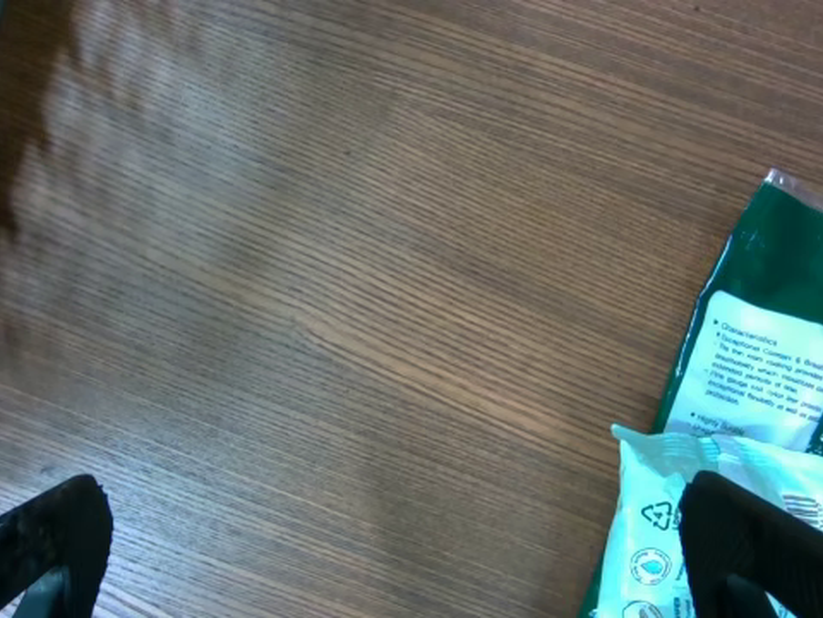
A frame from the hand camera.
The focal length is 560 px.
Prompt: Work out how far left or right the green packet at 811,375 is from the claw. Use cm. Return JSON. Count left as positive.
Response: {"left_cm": -14.9}

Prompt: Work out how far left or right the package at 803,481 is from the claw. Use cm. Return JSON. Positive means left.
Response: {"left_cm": -13.6}

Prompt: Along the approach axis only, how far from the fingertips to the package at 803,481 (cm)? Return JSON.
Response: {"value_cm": 7.0}

